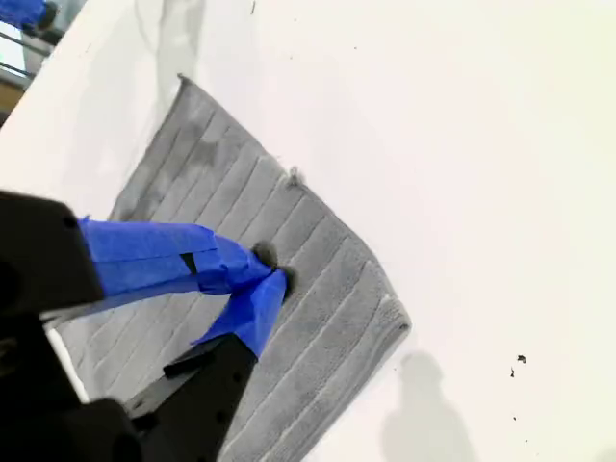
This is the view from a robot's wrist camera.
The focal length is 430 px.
[request] Given 20 cm, is the point at <166, 123> nearer the camera than that? Yes or no?
[reply] no
[request] Let me know the depth of the point at <360, 427>. A rough figure will do.
[reply] 25 cm
[request] How far apart, point to point, are the point at <532, 22> and the point at <421, 363>? A rough figure will do.
[reply] 18 cm
[request] Given the point at <421, 363> and the point at <592, 207>, return the one closer to the camera.
[reply] the point at <592, 207>
[request] Compare the depth of the point at <576, 173> and the point at <102, 106>; which is closer to the camera?
[reply] the point at <576, 173>
[request] how far apart the point at <360, 427> and the point at <166, 123>
A rough figure will do.
[reply] 29 cm
